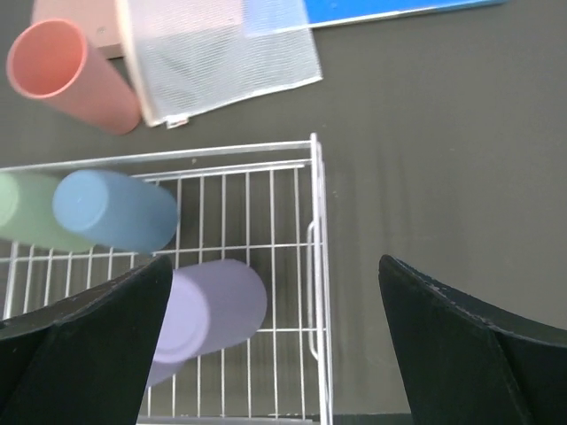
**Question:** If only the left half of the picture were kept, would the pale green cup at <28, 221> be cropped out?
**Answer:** no

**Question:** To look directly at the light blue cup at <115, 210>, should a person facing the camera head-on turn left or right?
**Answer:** right

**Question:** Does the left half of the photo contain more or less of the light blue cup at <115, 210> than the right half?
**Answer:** more

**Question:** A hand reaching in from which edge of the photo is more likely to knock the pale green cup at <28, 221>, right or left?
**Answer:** left

